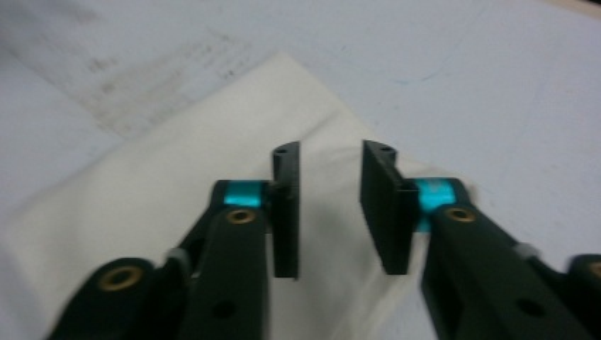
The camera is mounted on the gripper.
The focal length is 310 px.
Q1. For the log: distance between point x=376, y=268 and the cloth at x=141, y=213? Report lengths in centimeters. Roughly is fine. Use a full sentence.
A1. Measured point to point, point x=376, y=268 and the cloth at x=141, y=213 are 13cm apart.

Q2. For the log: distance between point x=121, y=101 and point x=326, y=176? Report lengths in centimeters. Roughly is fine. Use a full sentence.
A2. Measured point to point, point x=121, y=101 and point x=326, y=176 are 16cm apart.

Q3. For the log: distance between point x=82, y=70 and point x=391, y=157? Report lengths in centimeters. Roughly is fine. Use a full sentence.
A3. Measured point to point, point x=82, y=70 and point x=391, y=157 are 25cm apart.

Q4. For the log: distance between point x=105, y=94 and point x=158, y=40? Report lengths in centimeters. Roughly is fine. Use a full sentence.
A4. Measured point to point, point x=105, y=94 and point x=158, y=40 are 7cm apart.

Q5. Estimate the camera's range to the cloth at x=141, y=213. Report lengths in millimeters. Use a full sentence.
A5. Seen from the camera, the cloth at x=141, y=213 lies at a depth of 171mm.

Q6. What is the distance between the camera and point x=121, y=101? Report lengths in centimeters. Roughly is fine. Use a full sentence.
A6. The depth of point x=121, y=101 is 22cm.

